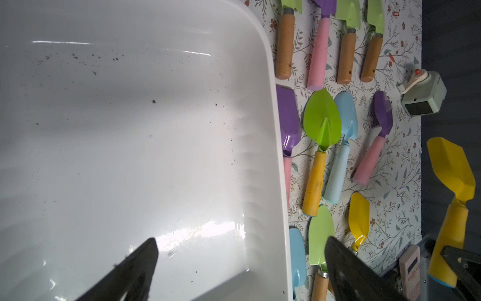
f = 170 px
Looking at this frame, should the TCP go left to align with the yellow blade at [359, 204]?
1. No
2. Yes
1.
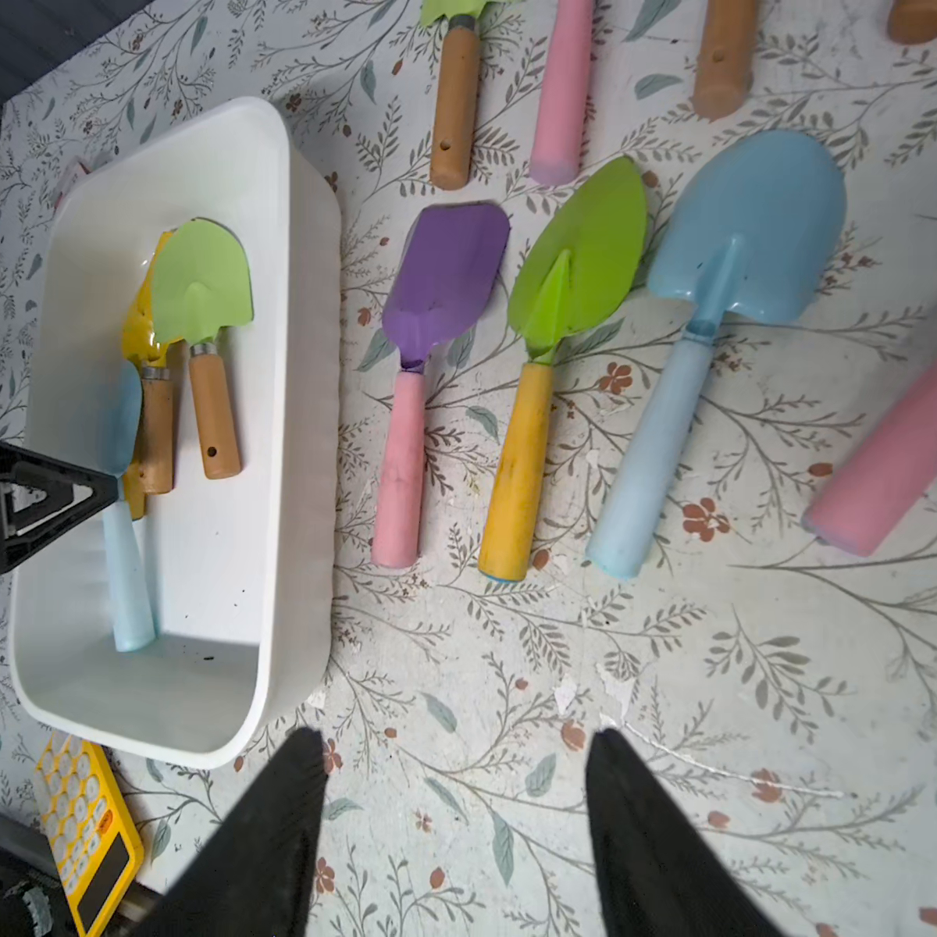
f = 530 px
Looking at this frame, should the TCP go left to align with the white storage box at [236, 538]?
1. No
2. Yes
2.
